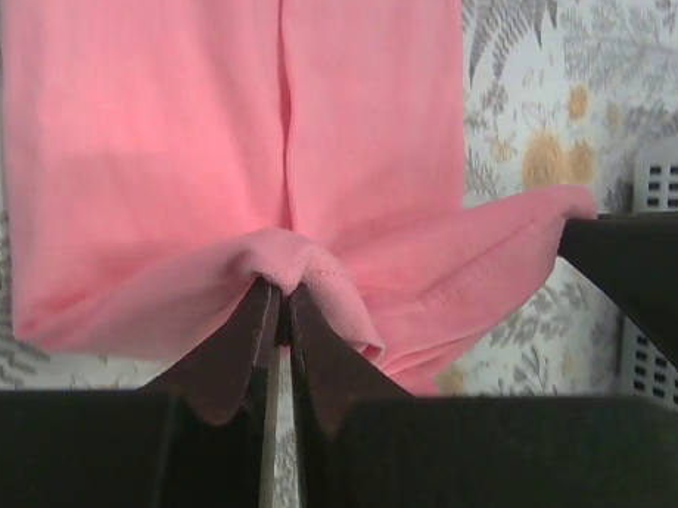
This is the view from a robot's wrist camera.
Seen from the camera, which is farther off, the spot at (123, 208) or the spot at (389, 18)? Of the spot at (123, 208) and the spot at (389, 18), the more remote from the camera is the spot at (389, 18).
Depth to the spot at (431, 24), please. The scene depth at the spot at (431, 24) is 0.263 meters.
How far is the spot at (634, 99) from where the picture was taken? From where the picture was taken, the spot at (634, 99) is about 0.412 meters away.
Pick the nearer of the spot at (50, 13) and the spot at (525, 146). Between the spot at (50, 13) and the spot at (525, 146), the lens is nearest to the spot at (50, 13).
The spot at (525, 146) and the spot at (431, 24): distance? The 3D distance between the spot at (525, 146) and the spot at (431, 24) comes to 0.106 meters.
How far is the spot at (513, 112) from me, looking through this camera? Seen from the camera, the spot at (513, 112) lies at a depth of 0.324 meters.
